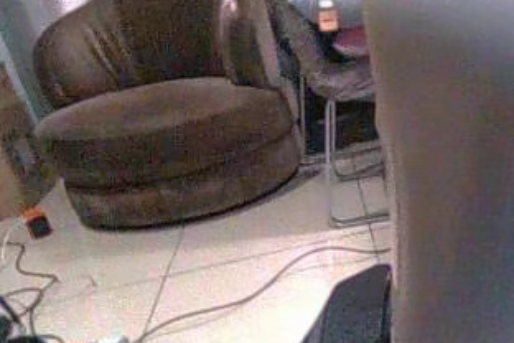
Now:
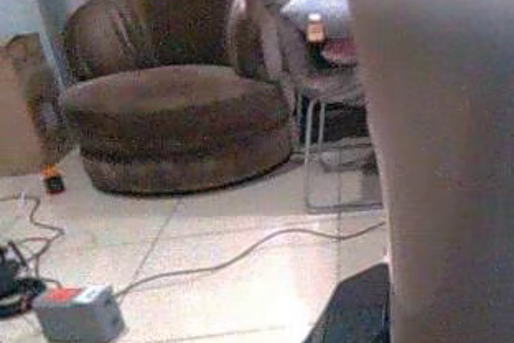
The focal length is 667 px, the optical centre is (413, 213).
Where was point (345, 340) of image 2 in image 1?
on the gripper
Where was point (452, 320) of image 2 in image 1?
on the gripper
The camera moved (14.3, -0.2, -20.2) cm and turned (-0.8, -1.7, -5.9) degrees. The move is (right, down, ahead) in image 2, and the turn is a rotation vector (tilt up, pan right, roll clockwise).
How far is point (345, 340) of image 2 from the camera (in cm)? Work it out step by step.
Same point in image 1: it moves with the camera, so can't triangulate
Depth by eye ≈ 6.9 cm
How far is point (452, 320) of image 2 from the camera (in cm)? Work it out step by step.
Same point in image 1: it moves with the camera, so can't triangulate
Depth by eye ≈ 6.1 cm
